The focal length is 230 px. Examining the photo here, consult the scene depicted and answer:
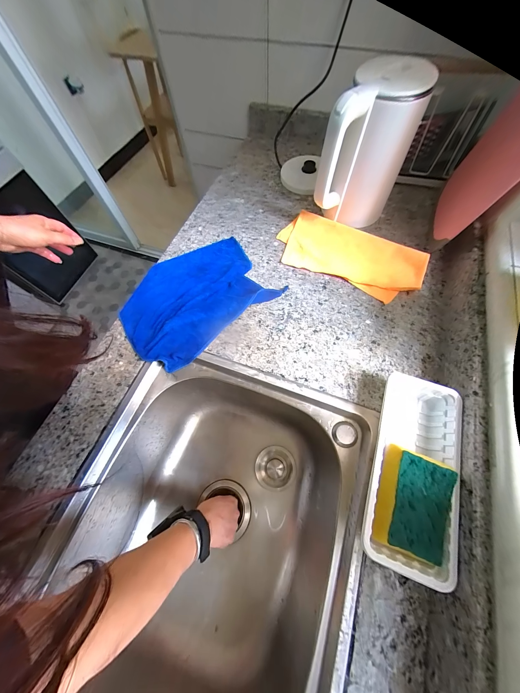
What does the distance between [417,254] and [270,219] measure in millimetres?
319

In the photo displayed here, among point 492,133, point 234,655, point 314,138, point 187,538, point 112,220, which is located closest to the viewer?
point 187,538

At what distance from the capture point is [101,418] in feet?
1.19

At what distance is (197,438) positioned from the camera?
1.727 feet

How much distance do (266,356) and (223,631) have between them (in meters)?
0.48

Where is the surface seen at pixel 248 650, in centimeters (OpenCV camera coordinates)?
(-1.9, 50.2, 37.8)

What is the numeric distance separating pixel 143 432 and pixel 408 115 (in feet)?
2.12

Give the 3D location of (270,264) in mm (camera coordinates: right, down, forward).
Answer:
(22, -172, 480)

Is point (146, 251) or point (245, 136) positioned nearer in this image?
point (245, 136)

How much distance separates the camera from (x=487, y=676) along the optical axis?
0.658 feet

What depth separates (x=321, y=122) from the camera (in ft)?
2.01

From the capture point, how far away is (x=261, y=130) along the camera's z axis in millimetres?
652

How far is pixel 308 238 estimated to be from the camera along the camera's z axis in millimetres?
510

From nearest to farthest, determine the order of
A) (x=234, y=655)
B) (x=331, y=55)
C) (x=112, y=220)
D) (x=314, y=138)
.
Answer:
(x=234, y=655) < (x=331, y=55) < (x=314, y=138) < (x=112, y=220)

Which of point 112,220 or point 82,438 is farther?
point 112,220

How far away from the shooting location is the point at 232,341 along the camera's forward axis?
1.354 ft

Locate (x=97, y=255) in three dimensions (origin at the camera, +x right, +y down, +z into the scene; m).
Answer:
(-1.054, -0.593, 1.487)

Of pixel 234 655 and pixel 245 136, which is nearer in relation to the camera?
pixel 234 655

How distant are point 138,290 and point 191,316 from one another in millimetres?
141

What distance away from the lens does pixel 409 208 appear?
520mm

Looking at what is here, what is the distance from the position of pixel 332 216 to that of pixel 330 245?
0.268ft

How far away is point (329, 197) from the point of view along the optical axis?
469 mm

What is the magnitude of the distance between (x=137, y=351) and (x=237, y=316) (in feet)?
0.61
